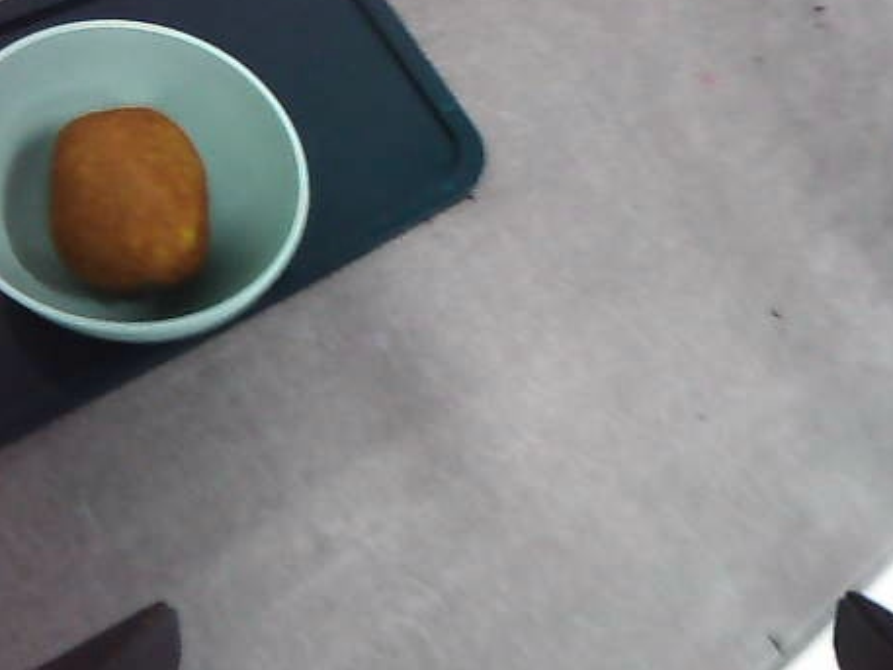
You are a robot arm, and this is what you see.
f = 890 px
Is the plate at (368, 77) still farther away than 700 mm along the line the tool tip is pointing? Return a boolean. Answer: false
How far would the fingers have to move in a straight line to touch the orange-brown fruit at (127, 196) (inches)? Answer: 10.5 in
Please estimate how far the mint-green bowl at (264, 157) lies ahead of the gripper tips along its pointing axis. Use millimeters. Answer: 260 mm
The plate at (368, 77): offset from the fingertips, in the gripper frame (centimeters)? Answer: 6.8 cm left, 7.1 cm up and 34.5 cm forward
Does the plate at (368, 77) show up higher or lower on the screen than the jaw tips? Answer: higher
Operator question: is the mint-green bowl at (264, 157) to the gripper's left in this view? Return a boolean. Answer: true
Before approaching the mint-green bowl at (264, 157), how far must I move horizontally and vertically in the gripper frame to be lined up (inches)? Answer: 3.9 in left and 1.6 in up
